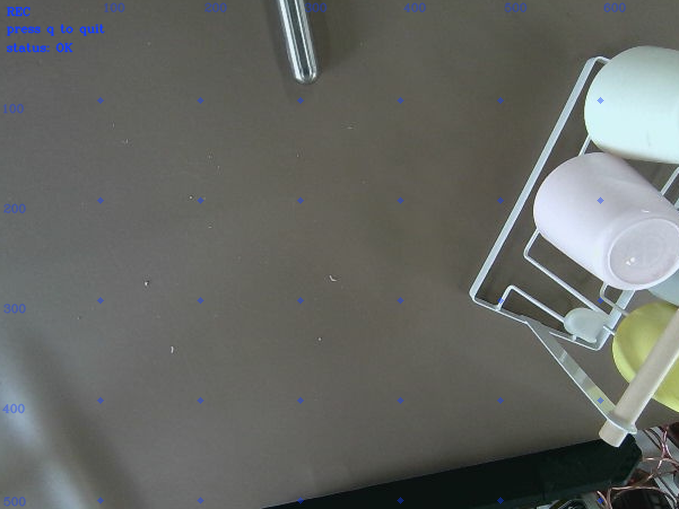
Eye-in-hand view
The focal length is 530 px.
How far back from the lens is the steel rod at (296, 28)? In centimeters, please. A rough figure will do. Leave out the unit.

42

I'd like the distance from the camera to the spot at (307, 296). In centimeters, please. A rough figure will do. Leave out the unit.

50

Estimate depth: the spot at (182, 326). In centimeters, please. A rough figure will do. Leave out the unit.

51

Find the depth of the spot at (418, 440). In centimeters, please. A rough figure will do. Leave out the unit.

54

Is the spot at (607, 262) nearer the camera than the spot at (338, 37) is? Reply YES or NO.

YES

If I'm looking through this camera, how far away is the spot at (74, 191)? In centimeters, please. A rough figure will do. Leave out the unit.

48

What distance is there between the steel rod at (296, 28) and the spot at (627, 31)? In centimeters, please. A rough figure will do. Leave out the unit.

27

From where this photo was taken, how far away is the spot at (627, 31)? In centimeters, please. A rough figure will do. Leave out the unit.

43

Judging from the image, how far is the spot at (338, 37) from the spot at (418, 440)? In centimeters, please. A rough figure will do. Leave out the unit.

40

